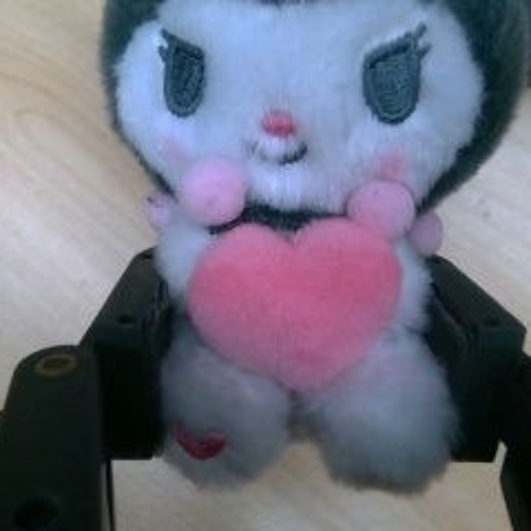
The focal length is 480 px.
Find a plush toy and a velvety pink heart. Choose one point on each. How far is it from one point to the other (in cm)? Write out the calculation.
Plush toy: pixel (315, 113), depth ≈ 6.5 cm
Velvety pink heart: pixel (290, 297), depth ≈ 6.6 cm
Offset in the image plane ≈ 2.5 cm
Depth offset = 6.6 - 6.5 = 0.1 cm
Total distance = sqrt(offset in the image plane^2 + depth offset^2) = sqrt(2.5^2 + 0.1^2) = 2.5 cm
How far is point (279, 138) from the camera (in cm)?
6.7
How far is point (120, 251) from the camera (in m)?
0.173
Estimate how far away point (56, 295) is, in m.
0.174
